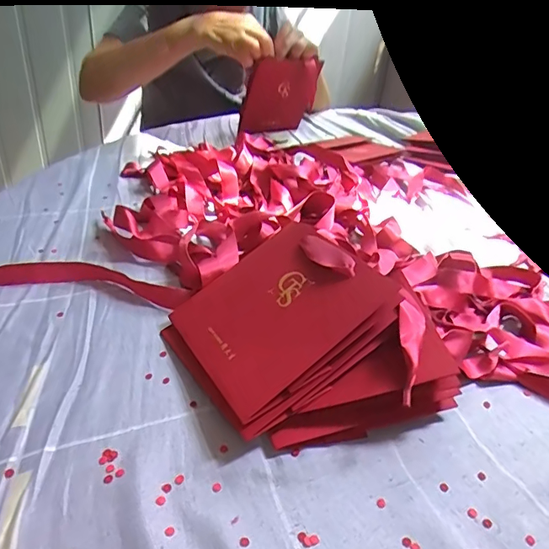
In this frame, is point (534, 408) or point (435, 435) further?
point (534, 408)

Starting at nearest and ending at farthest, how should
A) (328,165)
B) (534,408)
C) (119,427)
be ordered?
(119,427), (534,408), (328,165)

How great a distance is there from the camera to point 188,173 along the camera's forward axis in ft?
2.080

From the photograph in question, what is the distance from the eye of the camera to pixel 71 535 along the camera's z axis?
0.256 m

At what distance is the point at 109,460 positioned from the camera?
0.294 metres

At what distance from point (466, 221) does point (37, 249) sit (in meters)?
0.548

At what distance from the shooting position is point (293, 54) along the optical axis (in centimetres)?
85.1

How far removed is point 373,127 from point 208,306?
29.24 inches

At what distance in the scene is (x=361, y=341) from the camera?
12.86 inches

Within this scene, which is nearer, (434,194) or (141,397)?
(141,397)

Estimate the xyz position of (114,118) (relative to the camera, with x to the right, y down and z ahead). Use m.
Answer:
(-0.519, -0.508, 1.538)

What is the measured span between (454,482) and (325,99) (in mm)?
990

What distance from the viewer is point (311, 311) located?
0.341 meters

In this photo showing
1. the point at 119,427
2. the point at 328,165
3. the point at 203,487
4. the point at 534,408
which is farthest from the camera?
the point at 328,165

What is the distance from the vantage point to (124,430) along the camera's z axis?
12.39 inches

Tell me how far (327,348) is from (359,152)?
0.597 metres

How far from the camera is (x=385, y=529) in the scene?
0.913ft

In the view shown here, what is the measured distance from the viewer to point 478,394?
1.242 feet

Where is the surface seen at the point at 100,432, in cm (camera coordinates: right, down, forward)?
(-11.4, 10.4, 31.1)

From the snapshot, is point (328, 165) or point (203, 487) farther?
point (328, 165)

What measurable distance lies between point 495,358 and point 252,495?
0.236 m

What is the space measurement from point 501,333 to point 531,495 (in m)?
0.145

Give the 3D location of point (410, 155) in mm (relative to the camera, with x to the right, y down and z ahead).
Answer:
(251, -220, 872)
